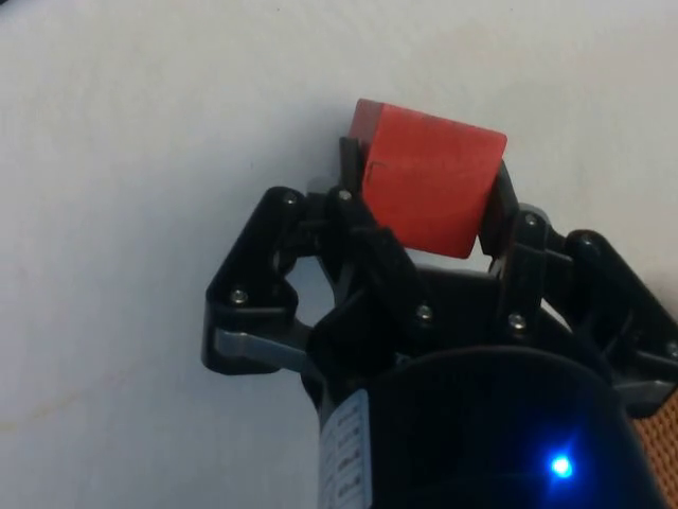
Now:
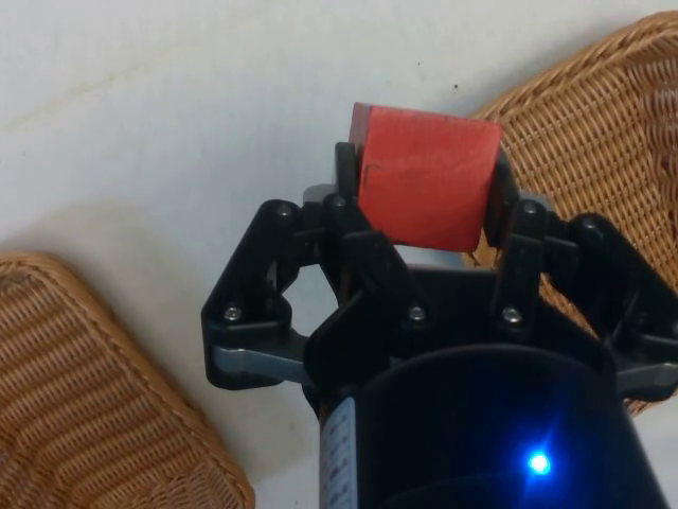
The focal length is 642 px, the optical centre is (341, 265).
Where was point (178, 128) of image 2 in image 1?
[132, 462]
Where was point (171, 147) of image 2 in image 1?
[122, 484]
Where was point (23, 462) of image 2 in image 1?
out of view
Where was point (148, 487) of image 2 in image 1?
out of view
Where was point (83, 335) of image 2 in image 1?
out of view
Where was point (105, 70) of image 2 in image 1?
[33, 410]
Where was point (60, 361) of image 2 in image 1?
out of view
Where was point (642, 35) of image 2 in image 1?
out of view
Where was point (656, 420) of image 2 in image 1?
out of view
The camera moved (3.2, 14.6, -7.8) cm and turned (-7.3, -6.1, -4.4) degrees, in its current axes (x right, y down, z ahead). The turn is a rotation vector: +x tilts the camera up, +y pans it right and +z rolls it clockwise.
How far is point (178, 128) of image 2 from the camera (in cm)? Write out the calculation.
Same point in image 1: (132, 462)
Lens distortion: small
Without the rotation = (132, 462) rotated by (7.3, 6.1, 4.4) degrees = (200, 358)
Disparity in y = 358 − 128 = 230 px
Pixels from centre = 358 − 265 = 93 px
Depth = (focal length × move down − pixels from centre × move ahead) ÷ disparity = (642 × 14.6 − 93 × (-7.8)) ÷ 230 = (9373.2 − (-725.4)) ÷ 230 = 10098.6 ÷ 230 = 43.9 cm
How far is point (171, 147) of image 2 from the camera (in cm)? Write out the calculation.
Same point in image 1: (122, 484)
Lens distortion: small
Without the rotation = (122, 484) rotated by (7.3, 6.1, 4.4) degrees = (190, 377)
Disparity in y = 377 − 147 = 230 px
Pixels from centre = 377 − 265 = 112 px
Depth = (focal length × move down − pixels from centre × move ahead) ÷ disparity = (642 × 14.6 − 112 × (-7.8)) ÷ 230 = (9373.2 − (-873.6)) ÷ 230 = 10246.8 ÷ 230 = 44.6 cm
